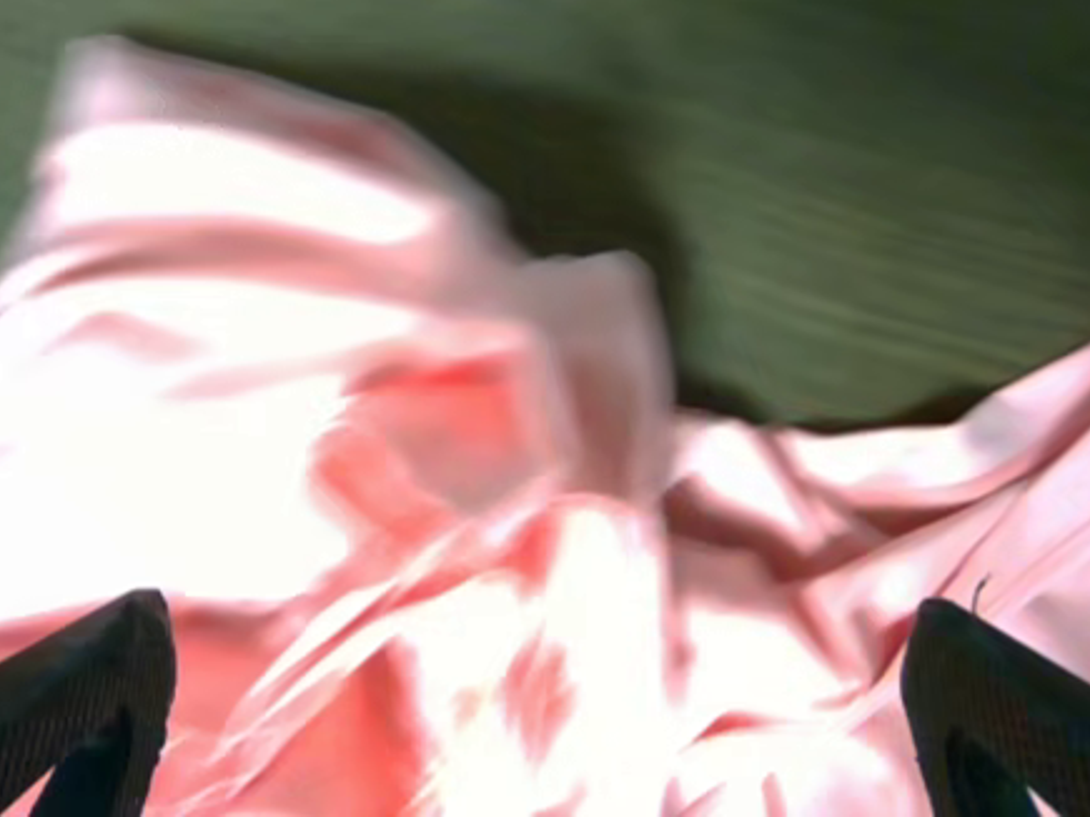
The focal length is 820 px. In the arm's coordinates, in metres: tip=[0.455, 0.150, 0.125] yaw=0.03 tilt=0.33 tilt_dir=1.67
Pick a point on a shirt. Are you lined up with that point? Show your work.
Shirt: pixel (494, 467)
Where the gripper would land: (548, 495)
Error right in the picture ≈ -0.012 m
Error up in the picture ≈ 0.005 m
Picture right, in the arm's axes = (cos(yaw), sin(yaw)) = (cos(0.03), sin(0.03)) = (1.000, 0.030)
Picture up, in the arm's axes = (-sin(yaw), cos(yaw)) = (-0.030, 1.000)
Move = error right × picture right + error up × picture up = -0.012 × (1.000, 0.030) + 0.005 × (-0.030, 1.000) = (-0.012, 0.005) m
New position = tip + move = (0.455, 0.150) + (-0.012, 0.005) = (0.443, 0.155) m
Length of the move = √((-0.012)² + 0.005²) = 0.013 m
Lined up (within 0.02 m)? 0.013 < 0.02, so yes
